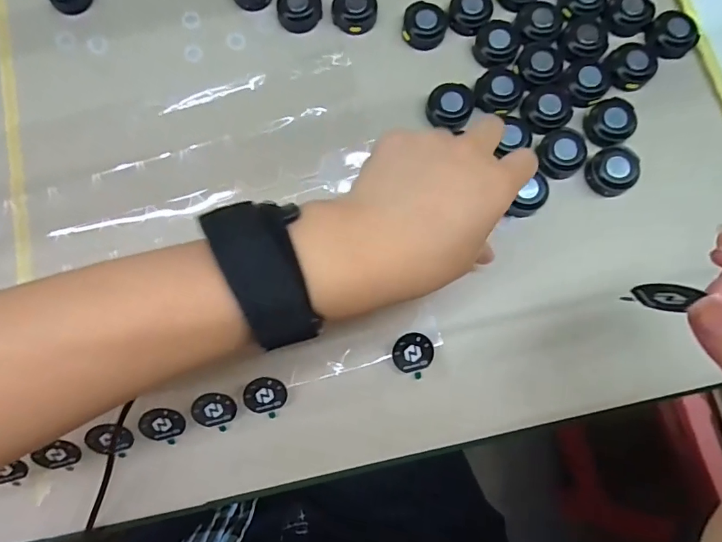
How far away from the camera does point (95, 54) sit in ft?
1.03

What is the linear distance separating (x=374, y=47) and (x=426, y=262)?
195 millimetres

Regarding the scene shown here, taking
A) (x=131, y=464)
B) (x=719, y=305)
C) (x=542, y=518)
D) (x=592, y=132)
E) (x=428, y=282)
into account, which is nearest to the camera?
(x=719, y=305)

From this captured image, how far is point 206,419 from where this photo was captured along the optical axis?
0.26 m

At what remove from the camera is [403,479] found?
39.0 cm

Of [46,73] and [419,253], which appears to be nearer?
[419,253]

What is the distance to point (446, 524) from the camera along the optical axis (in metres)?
0.38

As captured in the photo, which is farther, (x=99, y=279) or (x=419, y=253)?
(x=419, y=253)

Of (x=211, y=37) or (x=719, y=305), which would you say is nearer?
(x=719, y=305)

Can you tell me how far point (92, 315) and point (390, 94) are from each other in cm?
23.0

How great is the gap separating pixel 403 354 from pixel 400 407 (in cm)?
3.2

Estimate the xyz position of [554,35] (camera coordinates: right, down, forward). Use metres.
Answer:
(0.129, -0.158, 0.317)

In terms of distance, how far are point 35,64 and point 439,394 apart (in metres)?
0.35

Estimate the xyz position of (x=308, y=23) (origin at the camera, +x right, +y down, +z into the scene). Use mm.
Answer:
(-36, -169, 317)

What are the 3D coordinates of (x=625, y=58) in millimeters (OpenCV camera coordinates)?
(172, -138, 309)

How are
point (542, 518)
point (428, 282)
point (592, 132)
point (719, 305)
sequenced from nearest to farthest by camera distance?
point (719, 305)
point (428, 282)
point (592, 132)
point (542, 518)

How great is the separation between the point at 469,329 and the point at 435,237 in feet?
0.36

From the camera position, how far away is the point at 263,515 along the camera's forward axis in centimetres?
38.6

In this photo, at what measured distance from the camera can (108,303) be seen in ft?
0.49

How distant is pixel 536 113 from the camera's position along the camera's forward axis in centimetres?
30.4

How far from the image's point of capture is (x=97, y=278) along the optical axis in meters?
0.16

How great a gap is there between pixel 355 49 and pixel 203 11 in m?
0.11

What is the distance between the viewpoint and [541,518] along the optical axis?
0.94 metres
